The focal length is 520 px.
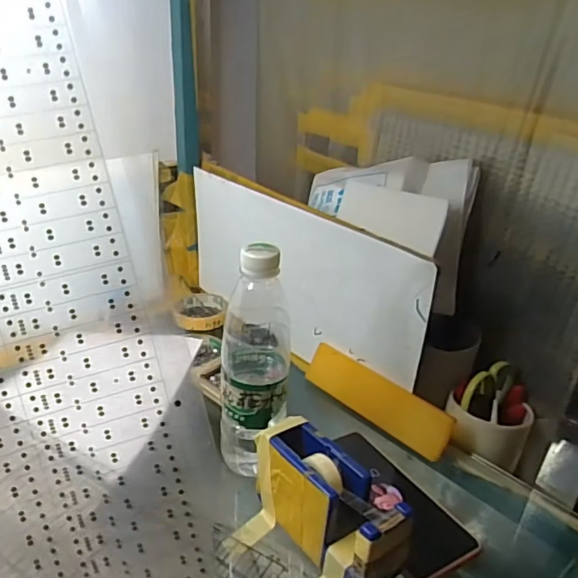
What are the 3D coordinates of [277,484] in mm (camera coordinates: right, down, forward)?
(-11, 170, 440)

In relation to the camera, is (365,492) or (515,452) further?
(515,452)

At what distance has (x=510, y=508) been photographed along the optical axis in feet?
1.800

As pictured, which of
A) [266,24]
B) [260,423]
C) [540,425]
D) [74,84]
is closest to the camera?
[74,84]

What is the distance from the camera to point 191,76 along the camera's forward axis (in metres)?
0.753

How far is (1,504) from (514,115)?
582mm

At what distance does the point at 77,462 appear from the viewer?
21.6cm

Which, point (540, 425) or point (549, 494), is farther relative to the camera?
point (540, 425)

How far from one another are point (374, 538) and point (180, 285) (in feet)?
2.011

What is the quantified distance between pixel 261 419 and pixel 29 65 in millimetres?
344

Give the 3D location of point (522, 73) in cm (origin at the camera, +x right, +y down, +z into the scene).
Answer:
(22.8, -21.2, 56.7)

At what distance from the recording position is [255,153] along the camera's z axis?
100.4cm

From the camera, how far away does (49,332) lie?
0.214 meters

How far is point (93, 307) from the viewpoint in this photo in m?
0.221

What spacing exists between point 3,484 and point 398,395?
1.508 ft

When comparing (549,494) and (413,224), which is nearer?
(549,494)

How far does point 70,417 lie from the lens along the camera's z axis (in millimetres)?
216

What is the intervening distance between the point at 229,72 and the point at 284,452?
2.515 feet

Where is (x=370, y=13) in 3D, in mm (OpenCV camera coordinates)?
(100, -352, 719)

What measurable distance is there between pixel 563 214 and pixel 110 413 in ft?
1.634

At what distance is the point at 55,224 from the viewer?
0.710ft

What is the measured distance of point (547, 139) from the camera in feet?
1.838

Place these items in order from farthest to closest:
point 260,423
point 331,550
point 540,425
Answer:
point 540,425, point 260,423, point 331,550
